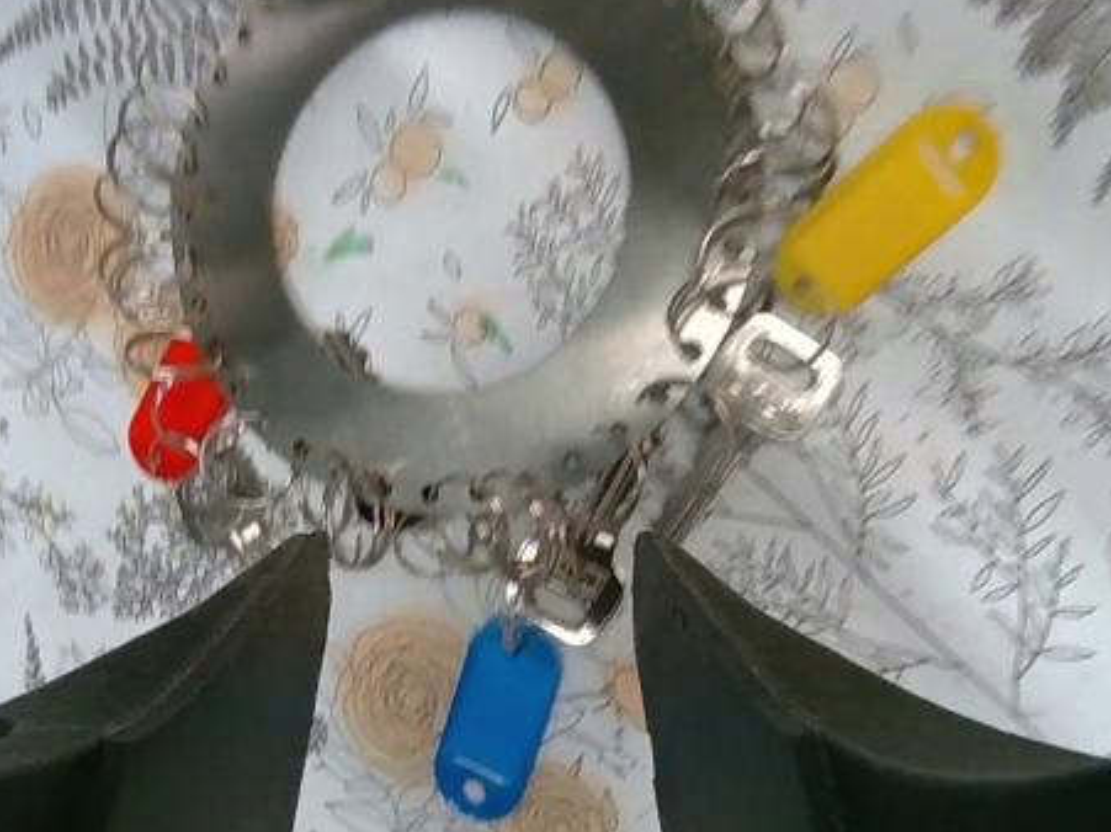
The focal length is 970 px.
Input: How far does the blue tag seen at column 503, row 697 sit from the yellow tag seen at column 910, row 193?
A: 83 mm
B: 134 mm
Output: B: 134 mm
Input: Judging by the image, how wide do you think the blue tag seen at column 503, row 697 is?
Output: 21 mm
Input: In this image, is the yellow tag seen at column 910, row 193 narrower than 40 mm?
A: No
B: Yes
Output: B: Yes
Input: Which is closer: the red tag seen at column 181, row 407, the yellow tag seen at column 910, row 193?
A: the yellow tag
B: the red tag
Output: A: the yellow tag
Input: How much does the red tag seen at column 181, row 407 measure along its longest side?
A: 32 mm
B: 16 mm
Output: A: 32 mm
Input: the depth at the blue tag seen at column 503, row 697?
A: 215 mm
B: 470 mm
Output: A: 215 mm
